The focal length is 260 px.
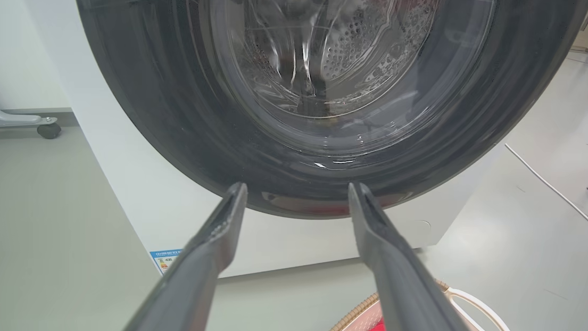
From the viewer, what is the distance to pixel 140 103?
10.40 inches

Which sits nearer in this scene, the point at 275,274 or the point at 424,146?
the point at 424,146

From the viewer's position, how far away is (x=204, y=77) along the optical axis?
27.7cm

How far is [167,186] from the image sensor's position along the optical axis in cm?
36.7

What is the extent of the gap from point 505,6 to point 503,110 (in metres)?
0.126

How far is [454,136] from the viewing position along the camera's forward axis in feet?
1.176

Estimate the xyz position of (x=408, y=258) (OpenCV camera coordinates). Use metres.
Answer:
(0.031, 0.025, 0.068)

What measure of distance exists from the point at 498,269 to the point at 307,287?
1.711ft

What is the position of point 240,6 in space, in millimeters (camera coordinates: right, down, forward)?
(-53, -159, 267)

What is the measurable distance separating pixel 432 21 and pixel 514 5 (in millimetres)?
82

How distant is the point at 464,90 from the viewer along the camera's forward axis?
32.9 centimetres

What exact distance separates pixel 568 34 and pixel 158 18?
1.418 ft

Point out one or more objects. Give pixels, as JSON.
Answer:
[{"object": "basket", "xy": [479, 312]}]

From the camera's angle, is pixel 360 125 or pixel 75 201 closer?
pixel 360 125

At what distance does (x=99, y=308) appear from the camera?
0.452m

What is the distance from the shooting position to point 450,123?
35.0 centimetres

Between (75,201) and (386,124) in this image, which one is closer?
(386,124)

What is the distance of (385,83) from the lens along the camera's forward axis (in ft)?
1.202
